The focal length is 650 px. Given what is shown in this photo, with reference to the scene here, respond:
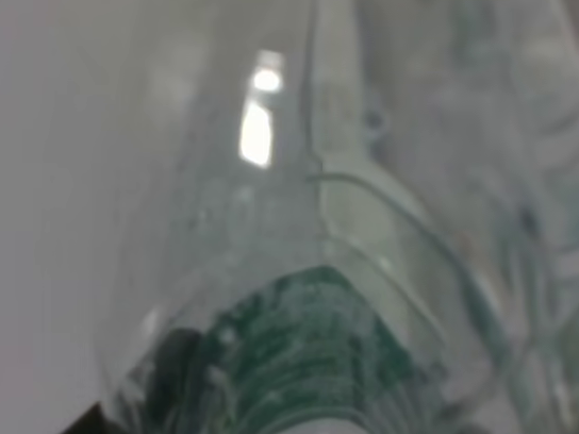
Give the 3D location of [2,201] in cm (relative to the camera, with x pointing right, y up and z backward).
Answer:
(-12.7, 0.7, -29.2)

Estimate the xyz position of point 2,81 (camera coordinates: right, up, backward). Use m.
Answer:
(-0.114, 0.054, -0.263)

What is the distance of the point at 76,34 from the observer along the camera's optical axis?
10.29 inches

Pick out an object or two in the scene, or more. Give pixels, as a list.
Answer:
- drink (337,279)

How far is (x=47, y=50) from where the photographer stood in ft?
0.86

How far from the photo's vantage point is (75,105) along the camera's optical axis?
276mm

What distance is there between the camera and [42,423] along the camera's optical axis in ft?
1.17

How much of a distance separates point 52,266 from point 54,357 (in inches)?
2.13

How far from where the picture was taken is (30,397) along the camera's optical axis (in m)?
0.35

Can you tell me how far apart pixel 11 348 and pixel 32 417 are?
0.153ft

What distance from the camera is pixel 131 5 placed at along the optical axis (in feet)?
0.86

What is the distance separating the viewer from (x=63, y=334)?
32.9cm

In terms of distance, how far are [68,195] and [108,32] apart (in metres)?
0.08

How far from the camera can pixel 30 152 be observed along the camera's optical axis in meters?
0.28

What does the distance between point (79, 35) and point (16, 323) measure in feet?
0.49
